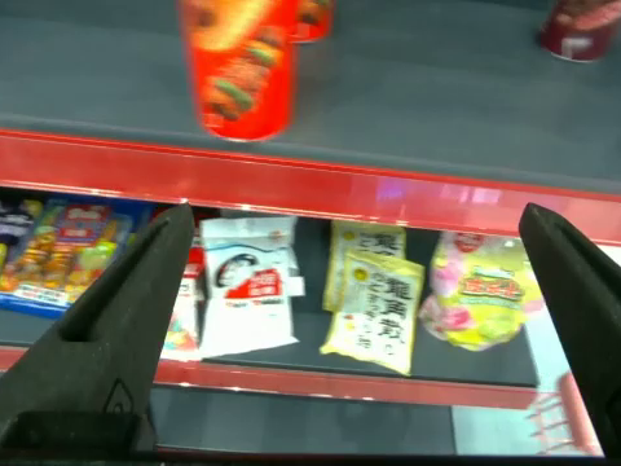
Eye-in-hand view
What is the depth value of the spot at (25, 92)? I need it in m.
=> ~0.319 m
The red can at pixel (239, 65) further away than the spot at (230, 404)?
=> No
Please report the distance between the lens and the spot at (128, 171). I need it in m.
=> ~0.302 m
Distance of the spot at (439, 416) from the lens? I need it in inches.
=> ~38.4 in
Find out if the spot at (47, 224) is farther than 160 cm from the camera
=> No
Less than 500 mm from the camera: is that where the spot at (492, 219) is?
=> Yes
